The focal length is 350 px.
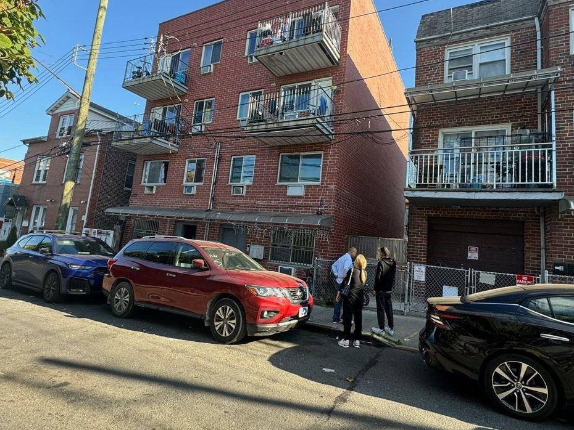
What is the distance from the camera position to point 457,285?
1022 centimetres

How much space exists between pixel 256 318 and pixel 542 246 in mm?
8067

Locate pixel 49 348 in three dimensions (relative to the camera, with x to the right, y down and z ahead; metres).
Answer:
(-3.53, 1.99, 5.54)

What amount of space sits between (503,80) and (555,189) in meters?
3.22

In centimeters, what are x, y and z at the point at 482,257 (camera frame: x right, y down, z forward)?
(578, 123, 1023)

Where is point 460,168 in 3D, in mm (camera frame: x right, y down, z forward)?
(5092, -1377, 10092)

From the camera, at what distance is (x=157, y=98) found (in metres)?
18.5

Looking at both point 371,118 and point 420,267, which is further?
point 371,118

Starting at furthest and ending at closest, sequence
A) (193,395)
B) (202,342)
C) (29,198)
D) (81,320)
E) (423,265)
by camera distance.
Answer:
1. (29,198)
2. (423,265)
3. (81,320)
4. (202,342)
5. (193,395)

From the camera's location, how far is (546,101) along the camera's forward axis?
9.72m

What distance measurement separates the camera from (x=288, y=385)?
454 centimetres

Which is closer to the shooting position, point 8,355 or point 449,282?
point 8,355

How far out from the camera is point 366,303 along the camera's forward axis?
773 centimetres

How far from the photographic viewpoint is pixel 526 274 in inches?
370

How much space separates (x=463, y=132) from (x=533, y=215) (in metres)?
3.24

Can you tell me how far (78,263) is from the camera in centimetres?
904

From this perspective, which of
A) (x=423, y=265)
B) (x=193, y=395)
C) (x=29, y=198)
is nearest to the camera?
(x=193, y=395)

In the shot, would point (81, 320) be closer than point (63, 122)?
Yes

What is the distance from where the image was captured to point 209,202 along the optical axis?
1533 cm

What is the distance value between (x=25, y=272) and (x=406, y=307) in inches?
407

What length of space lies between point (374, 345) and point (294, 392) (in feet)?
9.92

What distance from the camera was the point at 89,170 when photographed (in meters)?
19.9

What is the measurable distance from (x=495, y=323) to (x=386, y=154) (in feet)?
47.7
